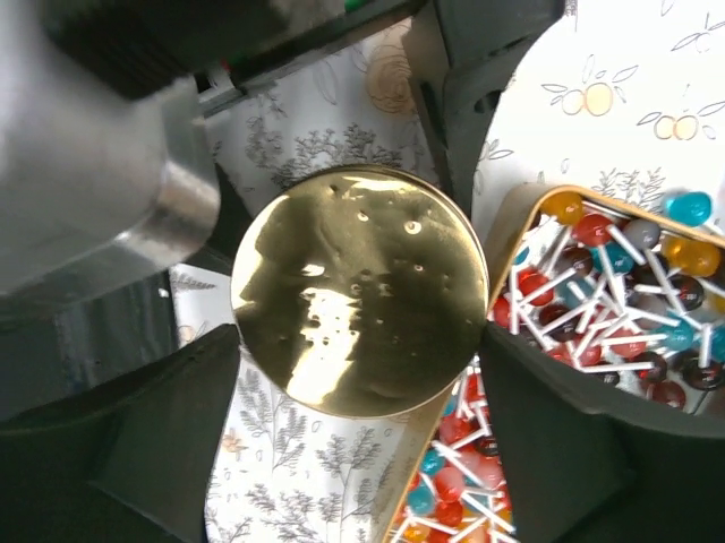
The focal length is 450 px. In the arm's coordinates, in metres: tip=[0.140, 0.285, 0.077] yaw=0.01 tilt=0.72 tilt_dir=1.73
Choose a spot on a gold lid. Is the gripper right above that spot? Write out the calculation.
Gold lid: pixel (360, 277)
Where the gripper would land: (358, 333)
Offset right in the picture ≈ 0.001 m
Offset up in the picture ≈ 0.020 m
Picture right, in the arm's axes = (cos(yaw), sin(yaw)) = (cos(0.01), sin(0.01)) = (1.000, 0.010)
Picture up, in the arm's axes = (-sin(yaw), cos(yaw)) = (-0.010, 1.000)
Move = offset right × picture right + offset up × picture up = 0.001 × (1.000, 0.010) + 0.020 × (-0.010, 1.000) = (0.001, 0.020) m
New position = tip + move = (0.140, 0.285) + (0.001, 0.020) = (0.141, 0.305) m
Distance to move = √(0.001² + 0.020²) = 0.02002 m
Lined up (within 0.02 m)? 0.02002 ≥ 0.02, so no
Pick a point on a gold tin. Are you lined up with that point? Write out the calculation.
Gold tin: pixel (522, 203)
Where the gripper would land: (358, 333)
Offset right in the picture ≈ 0.055 m
Offset up in the picture ≈ 0.042 m
Picture right, in the arm's axes = (cos(yaw), sin(yaw)) = (cos(0.01), sin(0.01)) = (1.000, 0.010)
Picture up, in the arm's axes = (-sin(yaw), cos(yaw)) = (-0.010, 1.000)
Move = offset right × picture right + offset up × picture up = 0.055 × (1.000, 0.010) + 0.042 × (-0.010, 1.000) = (0.055, 0.043) m
New position = tip + move = (0.140, 0.285) + (0.055, 0.043) = (0.195, 0.328) m
Distance to move = √(0.055² + 0.043²) = 0.070 m
Lined up (within 0.02 m)? 0.070 ≥ 0.02, so no
